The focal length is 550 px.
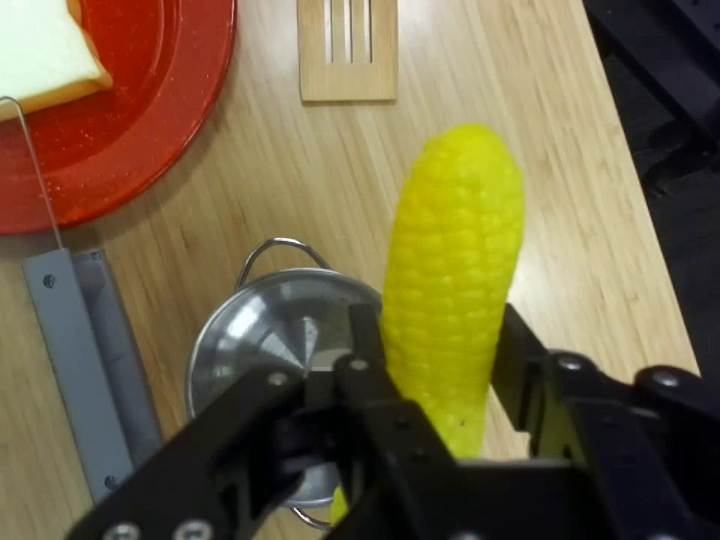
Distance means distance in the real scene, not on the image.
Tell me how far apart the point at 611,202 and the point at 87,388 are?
30.9 cm

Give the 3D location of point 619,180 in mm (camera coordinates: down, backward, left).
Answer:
(-54, -341, -157)

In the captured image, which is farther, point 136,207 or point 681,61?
point 681,61

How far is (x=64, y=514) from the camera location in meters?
0.314

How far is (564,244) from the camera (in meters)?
0.338

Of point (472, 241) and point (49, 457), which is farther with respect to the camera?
point (49, 457)

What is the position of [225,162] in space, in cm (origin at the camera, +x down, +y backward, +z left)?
(-6.3, -32.1, 7.9)

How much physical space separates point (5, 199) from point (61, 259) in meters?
0.074

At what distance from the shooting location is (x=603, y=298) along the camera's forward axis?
340 millimetres

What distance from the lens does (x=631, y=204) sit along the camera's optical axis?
34.2cm

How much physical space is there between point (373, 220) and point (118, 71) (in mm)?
171

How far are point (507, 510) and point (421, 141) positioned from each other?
271mm

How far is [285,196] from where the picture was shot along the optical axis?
12.75 inches

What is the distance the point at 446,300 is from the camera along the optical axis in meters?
0.143

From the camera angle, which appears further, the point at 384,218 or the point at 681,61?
the point at 681,61

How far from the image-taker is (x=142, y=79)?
1.031ft

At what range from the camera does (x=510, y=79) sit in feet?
1.097

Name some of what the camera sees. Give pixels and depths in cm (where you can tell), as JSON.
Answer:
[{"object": "corn", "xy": [452, 277], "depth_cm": 14.1}, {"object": "plate", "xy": [157, 121], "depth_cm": 30.4}, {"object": "pot", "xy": [268, 331]}, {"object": "table", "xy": [277, 172], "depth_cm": 32.3}]
